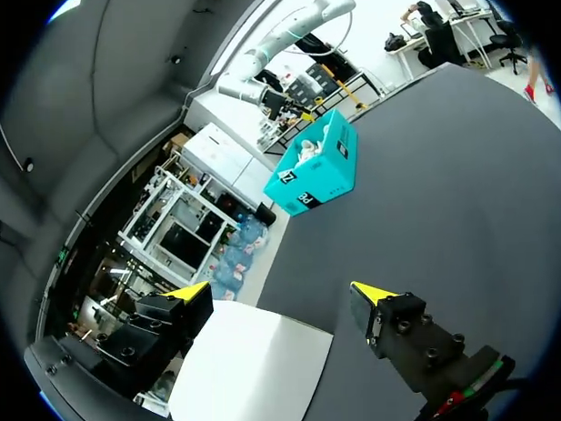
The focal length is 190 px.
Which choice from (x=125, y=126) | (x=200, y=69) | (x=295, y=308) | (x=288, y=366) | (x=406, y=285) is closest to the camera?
(x=288, y=366)

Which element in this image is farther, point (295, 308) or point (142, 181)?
point (142, 181)

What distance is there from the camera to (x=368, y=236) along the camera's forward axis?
1.282 feet

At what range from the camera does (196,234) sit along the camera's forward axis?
265.7cm

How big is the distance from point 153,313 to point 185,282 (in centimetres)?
272.0

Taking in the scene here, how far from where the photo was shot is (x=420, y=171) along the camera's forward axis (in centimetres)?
36.3

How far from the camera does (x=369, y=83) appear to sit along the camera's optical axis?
7.216ft

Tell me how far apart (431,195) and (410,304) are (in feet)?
1.18

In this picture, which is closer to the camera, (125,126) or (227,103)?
(125,126)

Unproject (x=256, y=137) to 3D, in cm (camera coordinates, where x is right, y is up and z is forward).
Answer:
(-46.6, 143.5, 358.3)

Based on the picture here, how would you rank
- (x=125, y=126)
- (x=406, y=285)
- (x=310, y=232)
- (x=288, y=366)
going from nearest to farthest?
(x=288, y=366)
(x=406, y=285)
(x=310, y=232)
(x=125, y=126)

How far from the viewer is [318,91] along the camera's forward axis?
97.77 inches

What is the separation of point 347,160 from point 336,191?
11.3 cm

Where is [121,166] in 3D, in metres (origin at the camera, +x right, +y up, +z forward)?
(-2.875, 0.802, 2.521)

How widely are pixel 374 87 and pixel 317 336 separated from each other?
316.6 centimetres

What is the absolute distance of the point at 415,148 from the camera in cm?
41.8

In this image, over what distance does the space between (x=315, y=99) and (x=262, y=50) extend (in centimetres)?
241.5

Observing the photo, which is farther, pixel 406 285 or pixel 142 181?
pixel 142 181

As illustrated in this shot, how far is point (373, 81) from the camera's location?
7.303 ft

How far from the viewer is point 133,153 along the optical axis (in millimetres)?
2693

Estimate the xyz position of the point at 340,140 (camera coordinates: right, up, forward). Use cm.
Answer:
(20.6, 24.1, 60.8)

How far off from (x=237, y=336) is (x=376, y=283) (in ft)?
0.86

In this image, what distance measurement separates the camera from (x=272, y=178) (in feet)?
2.39
